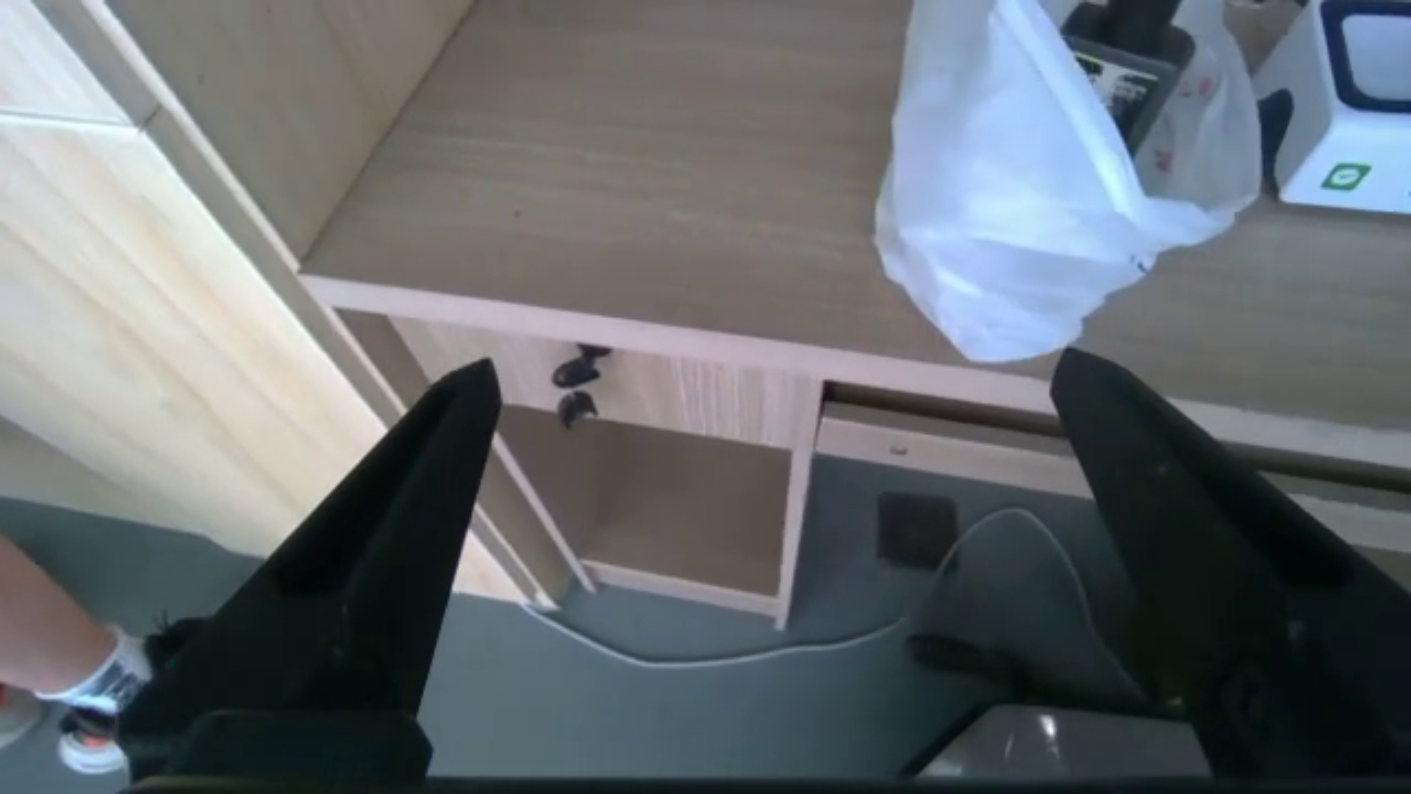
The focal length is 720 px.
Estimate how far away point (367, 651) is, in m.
0.08
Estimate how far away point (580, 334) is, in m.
0.42
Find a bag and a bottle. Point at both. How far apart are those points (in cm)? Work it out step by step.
Bag: pixel (1030, 219), depth ≈ 29.5 cm
Bottle: pixel (1134, 51), depth ≈ 34.8 cm
Offset in the image plane ≈ 12.4 cm
Depth offset = 34.8 - 29.5 = 5.3 cm
Straight-line distance = √(offset in the image plane² + depth offset²) = √(12.4² + 5.3²) = 13.5 cm
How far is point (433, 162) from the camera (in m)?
0.47
